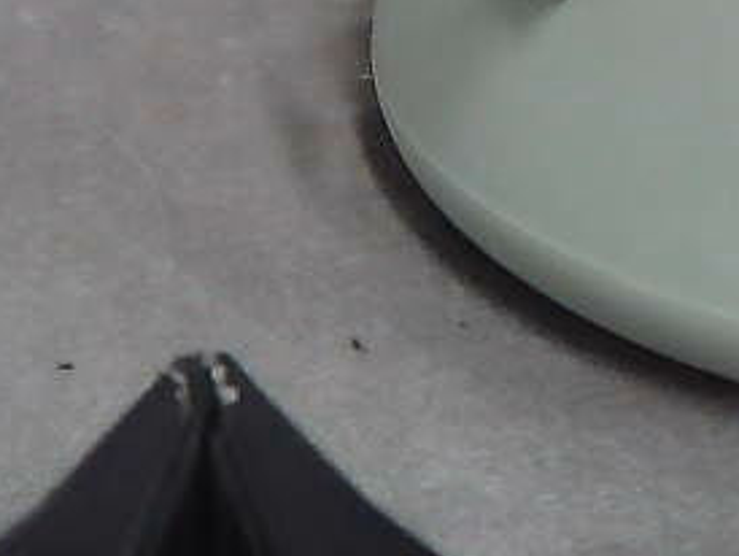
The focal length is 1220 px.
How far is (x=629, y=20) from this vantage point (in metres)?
0.244

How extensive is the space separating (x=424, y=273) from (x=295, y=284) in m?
0.035

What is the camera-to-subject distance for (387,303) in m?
0.323

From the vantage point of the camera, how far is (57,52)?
42.0cm

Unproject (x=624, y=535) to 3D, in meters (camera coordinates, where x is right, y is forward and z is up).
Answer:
(0.051, 0.270, -0.052)

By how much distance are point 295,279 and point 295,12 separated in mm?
157

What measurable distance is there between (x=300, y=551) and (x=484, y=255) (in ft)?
0.827

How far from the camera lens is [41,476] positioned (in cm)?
27.1

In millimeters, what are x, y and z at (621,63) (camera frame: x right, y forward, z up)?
(50, 250, 43)

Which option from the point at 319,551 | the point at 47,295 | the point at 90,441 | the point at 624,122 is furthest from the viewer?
the point at 47,295

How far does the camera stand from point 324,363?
0.305 meters

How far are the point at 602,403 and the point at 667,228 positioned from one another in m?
0.054

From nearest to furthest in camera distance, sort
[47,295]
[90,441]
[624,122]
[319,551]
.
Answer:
[319,551] < [624,122] < [90,441] < [47,295]

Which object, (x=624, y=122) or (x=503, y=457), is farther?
(x=503, y=457)

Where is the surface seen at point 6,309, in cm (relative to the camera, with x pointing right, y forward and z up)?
(-9.4, 31.3, -0.9)

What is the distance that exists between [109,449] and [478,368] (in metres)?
0.205

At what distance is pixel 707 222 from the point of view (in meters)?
0.258

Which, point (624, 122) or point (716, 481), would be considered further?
point (716, 481)

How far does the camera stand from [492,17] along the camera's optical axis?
10.57 inches

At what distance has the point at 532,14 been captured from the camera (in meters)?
0.259

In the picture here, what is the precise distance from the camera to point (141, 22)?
43.9cm

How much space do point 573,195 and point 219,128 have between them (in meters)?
0.147

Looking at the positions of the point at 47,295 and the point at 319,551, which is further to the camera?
the point at 47,295
